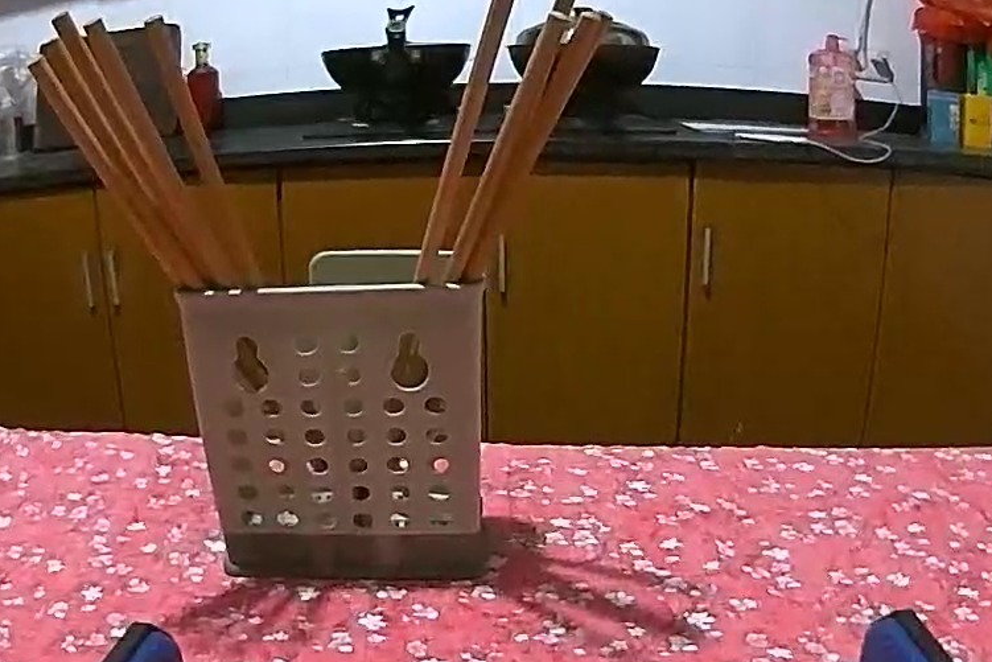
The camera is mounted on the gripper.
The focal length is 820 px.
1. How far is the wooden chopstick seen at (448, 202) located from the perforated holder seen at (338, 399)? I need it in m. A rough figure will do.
About 0.10 m
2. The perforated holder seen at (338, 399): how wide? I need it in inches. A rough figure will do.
About 5 in
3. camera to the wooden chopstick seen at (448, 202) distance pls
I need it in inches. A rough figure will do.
About 12 in
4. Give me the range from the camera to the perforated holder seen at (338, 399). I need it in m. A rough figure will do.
About 0.34 m
